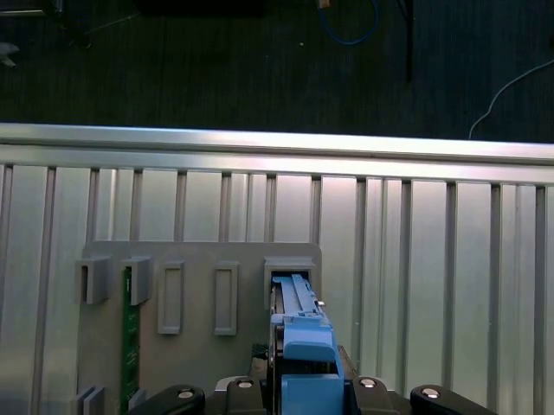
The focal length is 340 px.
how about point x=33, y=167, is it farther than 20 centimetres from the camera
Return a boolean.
True
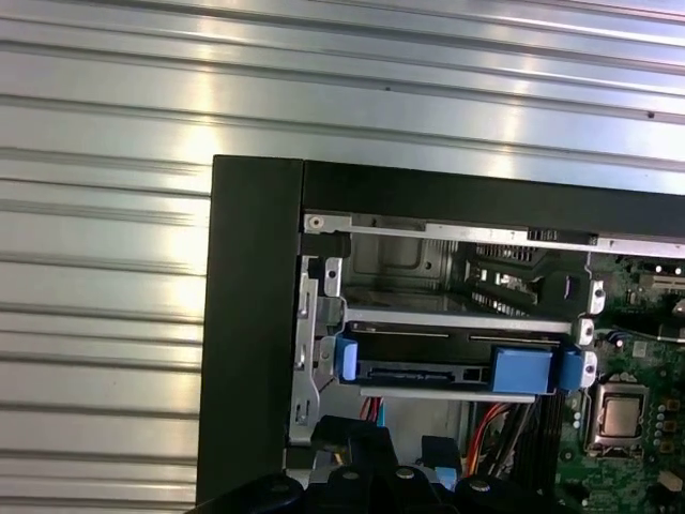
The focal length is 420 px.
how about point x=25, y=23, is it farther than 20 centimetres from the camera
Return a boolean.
True
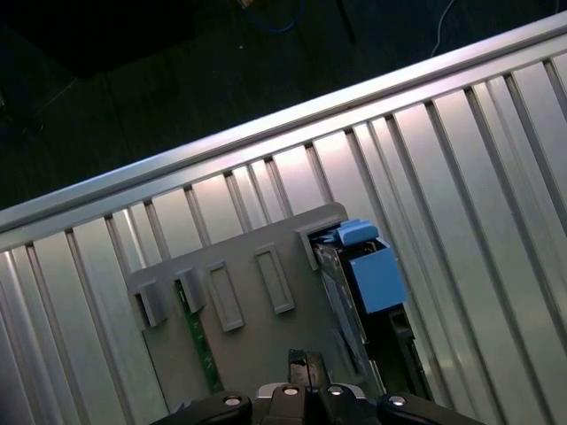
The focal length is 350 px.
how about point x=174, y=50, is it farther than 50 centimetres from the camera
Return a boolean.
True
